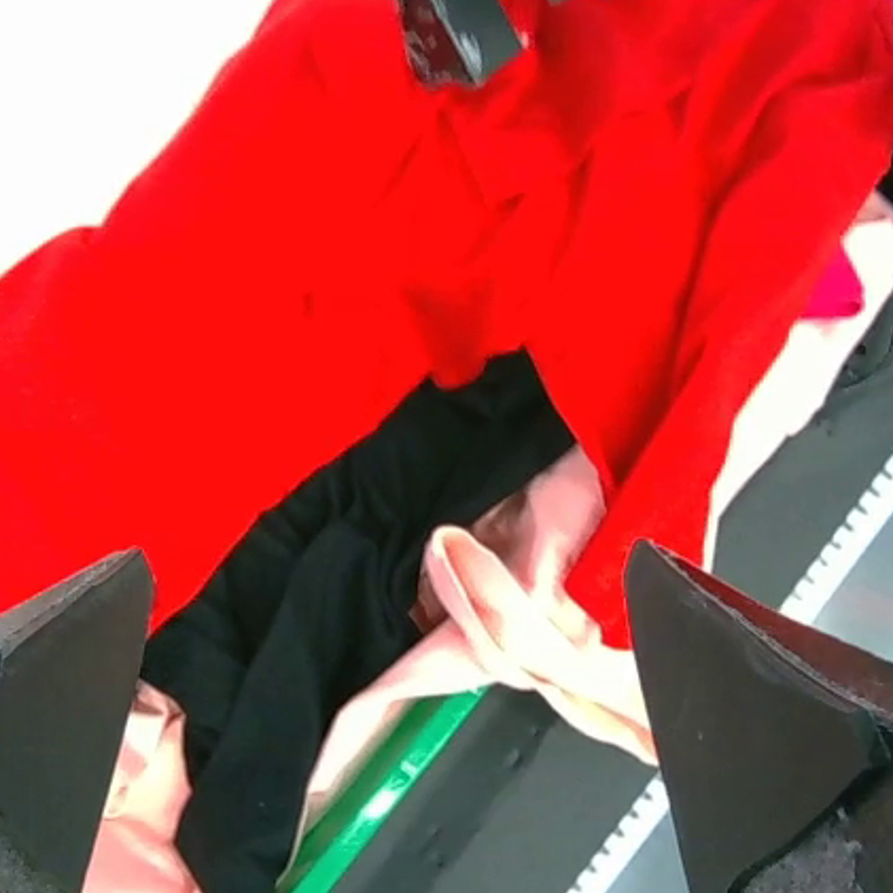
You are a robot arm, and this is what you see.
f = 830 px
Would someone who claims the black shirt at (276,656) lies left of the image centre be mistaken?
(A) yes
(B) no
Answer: B
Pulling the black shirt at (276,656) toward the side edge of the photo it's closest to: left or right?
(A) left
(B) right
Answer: A
